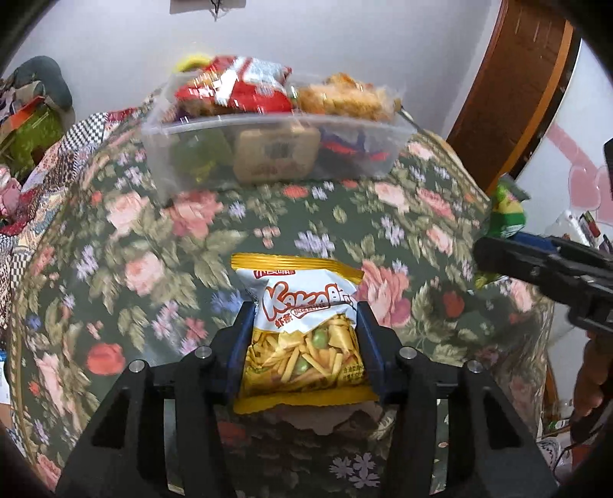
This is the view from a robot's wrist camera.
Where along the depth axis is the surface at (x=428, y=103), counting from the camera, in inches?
About 60.3 inches

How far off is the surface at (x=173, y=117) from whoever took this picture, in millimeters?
About 137 millimeters

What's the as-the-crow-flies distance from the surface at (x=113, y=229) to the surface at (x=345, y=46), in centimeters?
About 157.7 centimeters

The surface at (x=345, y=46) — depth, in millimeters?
About 1049 millimeters

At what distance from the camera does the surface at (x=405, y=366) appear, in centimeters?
About 6.9 centimeters

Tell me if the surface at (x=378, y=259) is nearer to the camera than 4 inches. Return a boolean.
False

